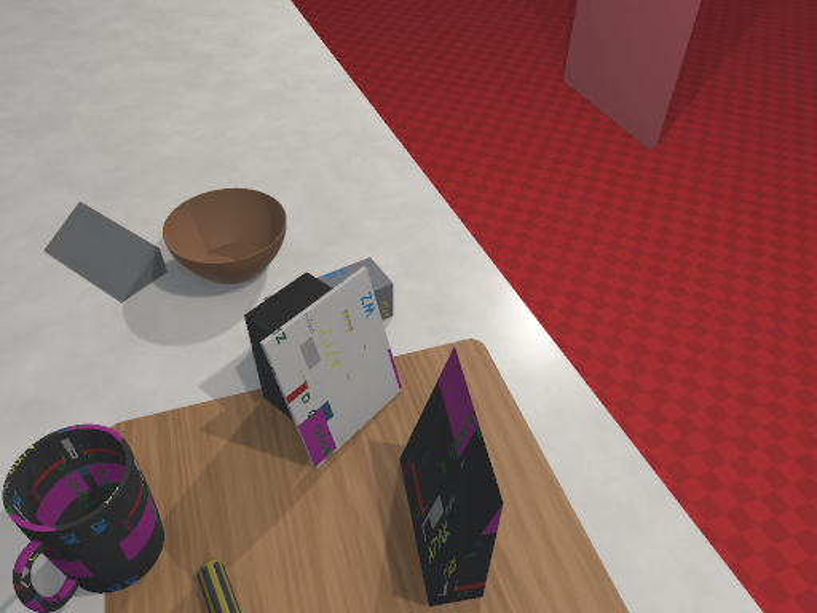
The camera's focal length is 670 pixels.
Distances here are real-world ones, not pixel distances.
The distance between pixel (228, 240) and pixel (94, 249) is 14.5 cm.
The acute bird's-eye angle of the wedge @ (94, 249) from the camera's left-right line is 36°.
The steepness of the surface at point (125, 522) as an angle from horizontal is 89°.
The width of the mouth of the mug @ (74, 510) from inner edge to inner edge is 7.3 cm.
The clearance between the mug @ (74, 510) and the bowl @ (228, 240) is 22.9 cm.
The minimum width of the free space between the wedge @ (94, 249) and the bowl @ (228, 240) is 1.3 cm.
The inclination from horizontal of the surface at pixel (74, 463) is 89°.
